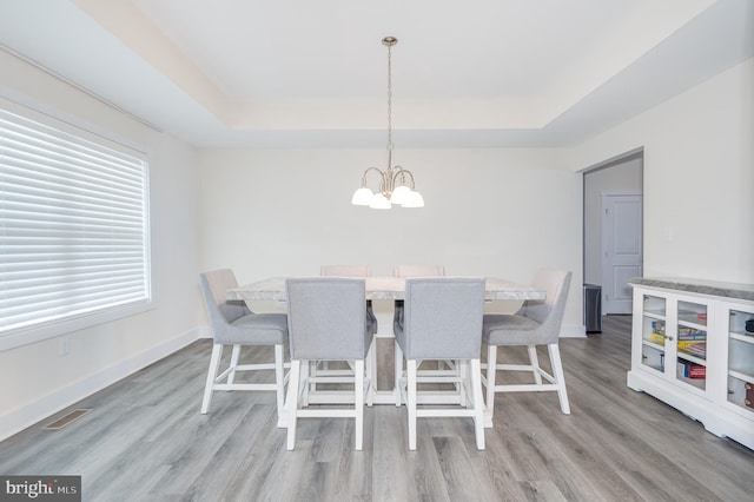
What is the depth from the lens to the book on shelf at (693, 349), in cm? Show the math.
Edge pixels: (678, 349), (706, 350)
True span across the view ≈ 17.7 cm
Apparent span = √((706 - 678)² + (350 - 349)²) = 28 px
Focal length ≈ 370 px
Distance from the camera = focal length × true span / apparent span = 370 × 17.7 / 28 = 233.9 cm
